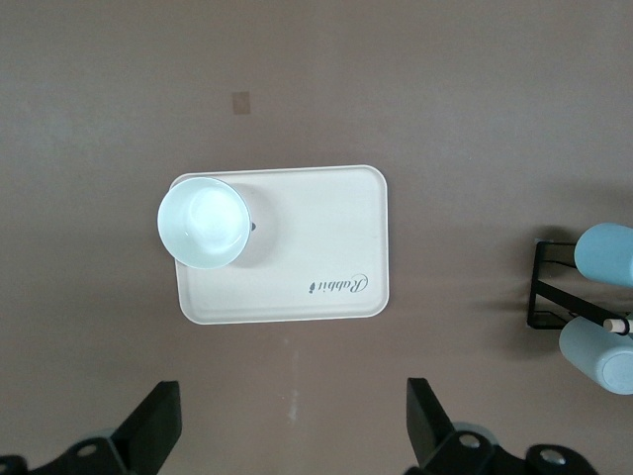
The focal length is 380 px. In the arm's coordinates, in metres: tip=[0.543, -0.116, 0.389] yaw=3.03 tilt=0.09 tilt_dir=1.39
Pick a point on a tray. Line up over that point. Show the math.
Tray: pixel (317, 248)
Going straight down, the gripper lands at: (314, 236)
Gap right in the picture ≈ 0.005 m
Gap up in the picture ≈ -0.019 m
Picture right, in the arm's axes = (cos(yaw), sin(yaw)) = (cos(3.03), sin(3.03)) = (-0.994, 0.111)
Picture up, in the arm's axes = (-sin(yaw), cos(yaw)) = (-0.111, -0.994)
Move = gap right * picture right + gap up * picture up = 0.005 * (-0.994, 0.111) + (-0.019) * (-0.111, -0.994) = (-0.003, 0.019) m
New position = tip + move = (0.543, -0.116) + (-0.003, 0.019) = (0.540, -0.097) m
Length of the move = sqrt((-0.003)^2 + 0.019^2) = 0.019 m
Lined up already (within 0.02 m)? 0.019 < 0.02, so yes
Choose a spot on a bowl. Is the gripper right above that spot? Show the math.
Bowl: pixel (203, 222)
Going straight down, the gripper lands at: (314, 236)
Gap right in the picture ≈ -0.155 m
Gap up in the picture ≈ 0.026 m
Picture right, in the arm's axes = (cos(yaw), sin(yaw)) = (cos(3.03), sin(3.03)) = (-0.994, 0.111)
Picture up, in the arm's axes = (-sin(yaw), cos(yaw)) = (-0.111, -0.994)
Move = gap right * picture right + gap up * picture up = -0.155 * (-0.994, 0.111) + 0.026 * (-0.111, -0.994) = (0.151, -0.043) m
New position = tip + move = (0.543, -0.116) + (0.151, -0.043) = (0.694, -0.159) m
Length of the move = sqrt(0.151^2 + (-0.043)^2) = 0.157 m
Lined up (within 0.02 m)? 0.157 >= 0.02, so no
